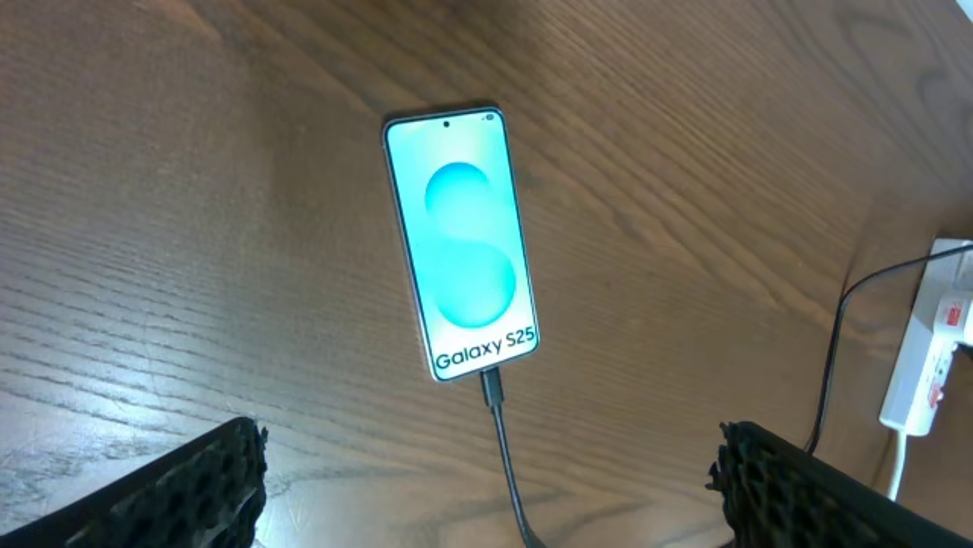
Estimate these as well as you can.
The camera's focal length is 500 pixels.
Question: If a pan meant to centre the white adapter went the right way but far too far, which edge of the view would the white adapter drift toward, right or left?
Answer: left

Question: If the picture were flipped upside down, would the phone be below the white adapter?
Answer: yes

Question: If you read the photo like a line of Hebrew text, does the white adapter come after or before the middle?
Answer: before

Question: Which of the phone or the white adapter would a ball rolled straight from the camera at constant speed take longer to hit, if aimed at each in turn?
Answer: the white adapter

